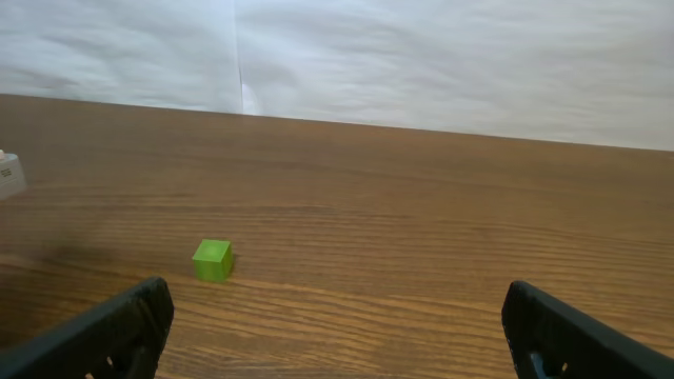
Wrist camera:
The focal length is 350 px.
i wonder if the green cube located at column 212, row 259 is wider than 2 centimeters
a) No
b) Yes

b

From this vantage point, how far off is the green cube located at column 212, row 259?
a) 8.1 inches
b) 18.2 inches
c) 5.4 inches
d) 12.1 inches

d

